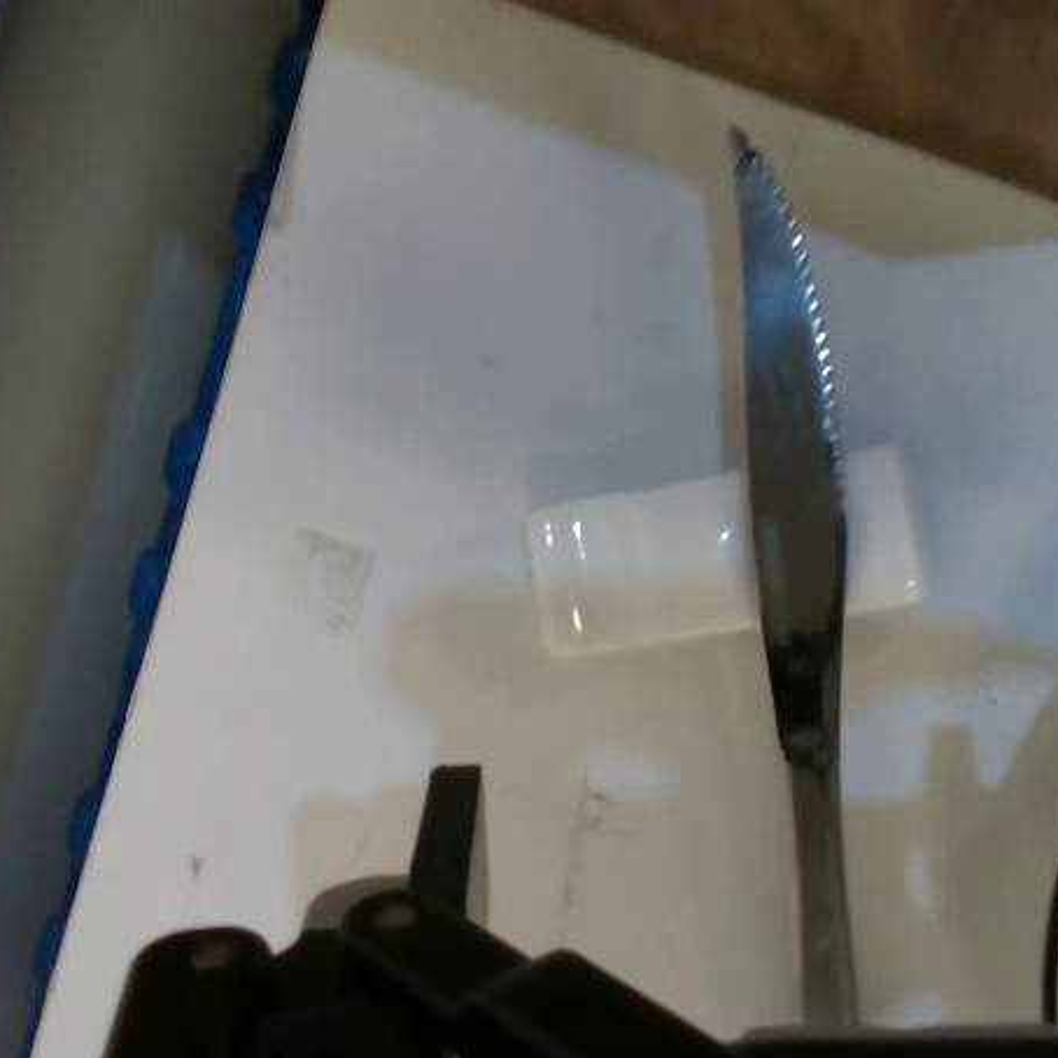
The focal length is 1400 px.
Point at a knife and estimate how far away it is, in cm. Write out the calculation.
Position in the image: (798, 523)
Edges: (759, 580), (845, 574)
Span in the image = √((845 − 759)² + (580 − 574)²) = 86 px
True span ≈ 1.6 cm
Distance = focal length × true span / span in the image = 1400 × 1.6 / 86 = 26.0 cm
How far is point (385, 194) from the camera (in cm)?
30.6
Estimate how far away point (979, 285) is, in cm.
27.1
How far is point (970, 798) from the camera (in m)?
0.267
